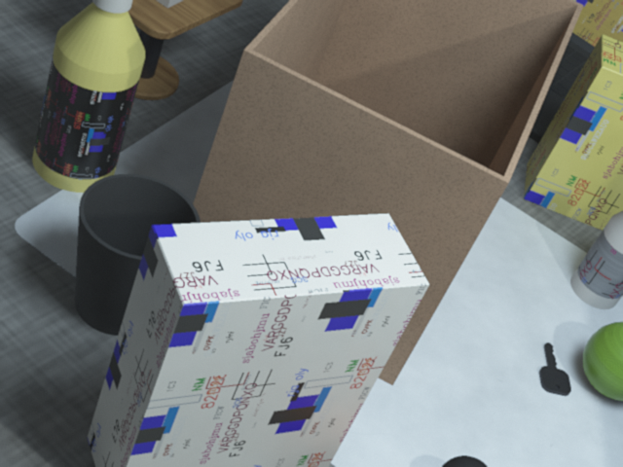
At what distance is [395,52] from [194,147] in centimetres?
21.1

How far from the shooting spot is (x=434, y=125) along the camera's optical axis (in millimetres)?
1101

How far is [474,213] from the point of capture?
0.781m

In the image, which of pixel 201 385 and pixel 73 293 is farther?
pixel 73 293

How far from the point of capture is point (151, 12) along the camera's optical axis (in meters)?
0.981

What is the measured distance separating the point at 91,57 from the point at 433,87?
0.357 m

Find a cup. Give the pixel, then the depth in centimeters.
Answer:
(126,230), 86.2 centimeters

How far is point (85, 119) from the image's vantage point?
2.929 ft

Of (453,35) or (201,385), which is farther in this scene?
(453,35)

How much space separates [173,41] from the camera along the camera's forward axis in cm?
114.7

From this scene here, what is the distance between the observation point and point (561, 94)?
1286mm

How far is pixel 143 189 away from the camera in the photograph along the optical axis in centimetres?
84.3

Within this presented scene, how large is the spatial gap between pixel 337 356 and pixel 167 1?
0.424m

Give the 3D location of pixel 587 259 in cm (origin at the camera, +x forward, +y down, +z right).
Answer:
(104.1, 2.4, 25.3)

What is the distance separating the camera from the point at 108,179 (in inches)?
32.45

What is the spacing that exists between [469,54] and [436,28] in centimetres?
3.9

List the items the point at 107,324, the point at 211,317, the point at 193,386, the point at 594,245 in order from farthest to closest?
the point at 594,245 > the point at 107,324 > the point at 193,386 > the point at 211,317

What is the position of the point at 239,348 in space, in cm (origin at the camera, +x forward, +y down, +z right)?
(65.6, 6.7, -4.1)
